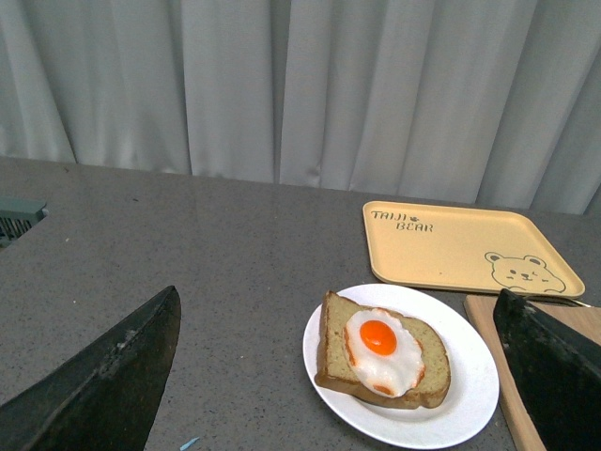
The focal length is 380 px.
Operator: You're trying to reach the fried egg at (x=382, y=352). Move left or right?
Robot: Right.
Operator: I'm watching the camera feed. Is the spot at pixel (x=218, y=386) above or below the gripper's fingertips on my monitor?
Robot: Below.
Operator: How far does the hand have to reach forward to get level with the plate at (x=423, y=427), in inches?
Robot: 4.8 inches.
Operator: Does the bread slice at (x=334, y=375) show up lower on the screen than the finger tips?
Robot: Yes.
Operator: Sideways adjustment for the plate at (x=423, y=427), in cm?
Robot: Right by 10.0 centimetres.
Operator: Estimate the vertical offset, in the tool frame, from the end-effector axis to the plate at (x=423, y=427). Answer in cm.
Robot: Down by 25.2 centimetres.
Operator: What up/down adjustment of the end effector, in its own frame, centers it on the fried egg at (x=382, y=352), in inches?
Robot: Down by 8.5 inches.
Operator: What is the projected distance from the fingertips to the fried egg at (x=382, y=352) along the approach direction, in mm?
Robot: 175 millimetres.
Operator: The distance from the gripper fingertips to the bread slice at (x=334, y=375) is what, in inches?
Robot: 10.8 inches.
